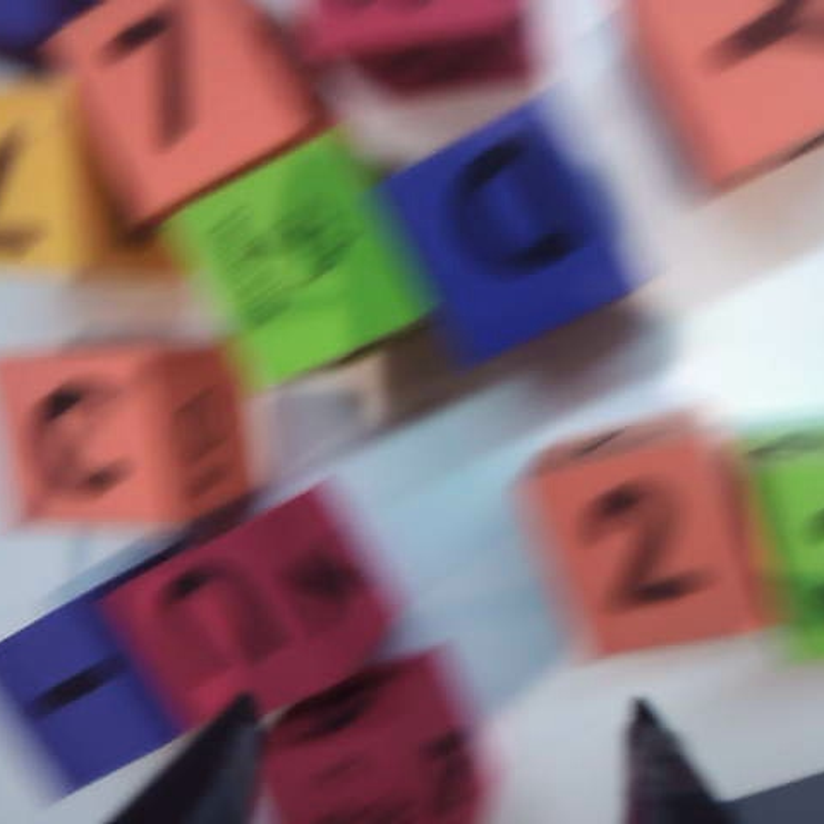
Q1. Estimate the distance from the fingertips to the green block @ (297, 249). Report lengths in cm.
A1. 13.3 cm.

